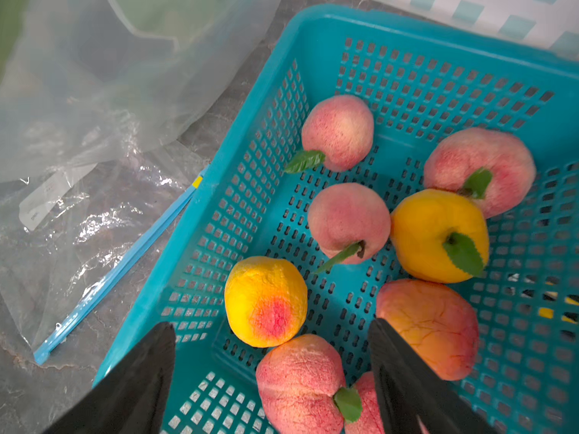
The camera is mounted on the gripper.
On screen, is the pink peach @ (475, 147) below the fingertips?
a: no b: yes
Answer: a
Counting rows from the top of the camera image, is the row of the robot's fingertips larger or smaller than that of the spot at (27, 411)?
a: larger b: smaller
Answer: b
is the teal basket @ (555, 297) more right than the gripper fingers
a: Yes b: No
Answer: a
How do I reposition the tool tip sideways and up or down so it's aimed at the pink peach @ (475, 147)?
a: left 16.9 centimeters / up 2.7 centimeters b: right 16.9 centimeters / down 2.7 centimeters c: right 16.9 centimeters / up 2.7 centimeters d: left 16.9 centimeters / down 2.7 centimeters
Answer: c
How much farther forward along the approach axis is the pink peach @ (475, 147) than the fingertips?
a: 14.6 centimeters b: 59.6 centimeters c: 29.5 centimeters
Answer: a
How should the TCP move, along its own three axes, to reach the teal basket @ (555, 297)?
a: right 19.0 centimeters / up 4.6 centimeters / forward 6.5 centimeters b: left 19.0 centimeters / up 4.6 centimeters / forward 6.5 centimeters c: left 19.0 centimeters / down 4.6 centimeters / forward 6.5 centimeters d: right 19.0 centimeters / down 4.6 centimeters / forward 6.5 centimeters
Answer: d
